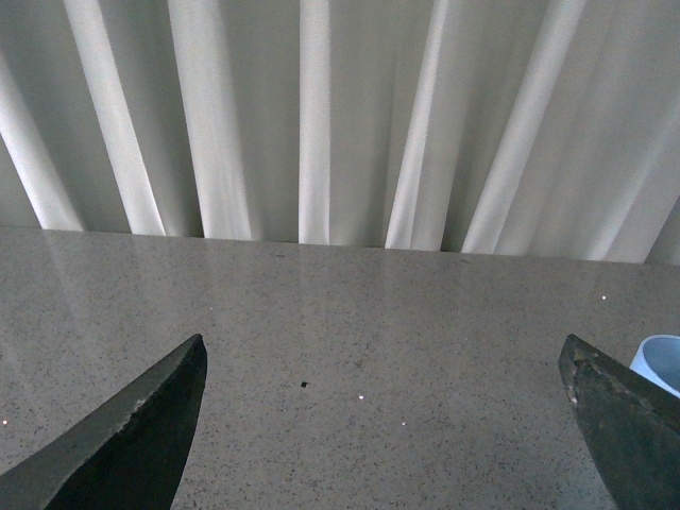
- what move, relative to the hand itself, reaches the cup
(A) right by 26.4 centimetres / up by 18.1 centimetres / forward by 19.3 centimetres
(B) left by 26.4 centimetres / up by 18.1 centimetres / forward by 19.3 centimetres
(C) right by 26.4 centimetres / down by 18.1 centimetres / forward by 19.3 centimetres
(D) left by 26.4 centimetres / down by 18.1 centimetres / forward by 19.3 centimetres
- (C)
